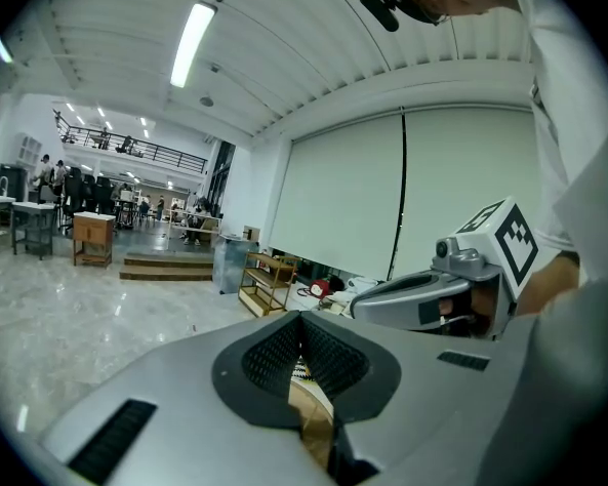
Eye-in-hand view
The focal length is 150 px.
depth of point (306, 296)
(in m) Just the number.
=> 1.6
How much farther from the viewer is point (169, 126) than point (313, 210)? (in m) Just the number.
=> 1.7
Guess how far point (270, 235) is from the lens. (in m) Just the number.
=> 2.4
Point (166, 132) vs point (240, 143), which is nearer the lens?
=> point (240, 143)
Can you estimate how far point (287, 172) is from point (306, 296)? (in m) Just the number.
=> 1.8
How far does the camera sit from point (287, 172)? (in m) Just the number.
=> 2.3
